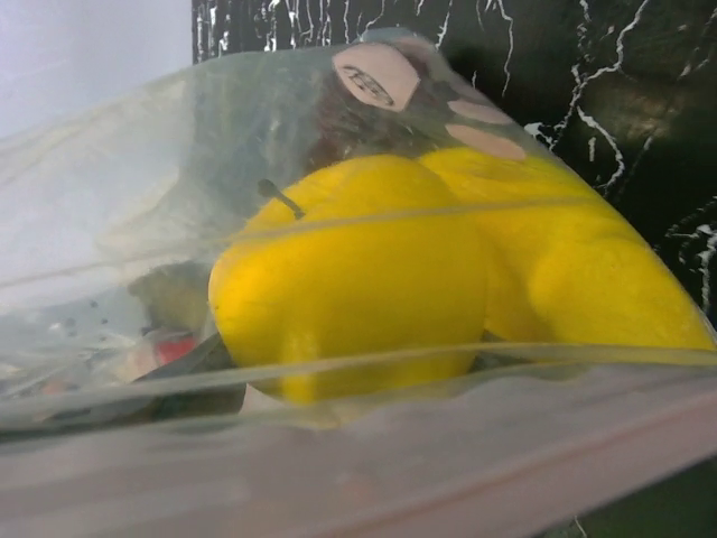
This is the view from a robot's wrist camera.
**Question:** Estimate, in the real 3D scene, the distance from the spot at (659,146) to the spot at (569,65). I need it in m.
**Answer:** 0.059 meters

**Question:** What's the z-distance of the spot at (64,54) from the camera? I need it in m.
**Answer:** 0.566 meters

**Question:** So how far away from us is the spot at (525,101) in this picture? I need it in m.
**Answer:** 0.235 meters

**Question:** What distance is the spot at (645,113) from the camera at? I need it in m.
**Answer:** 0.193 meters

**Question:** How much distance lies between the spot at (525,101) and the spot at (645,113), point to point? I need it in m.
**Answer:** 0.061 meters

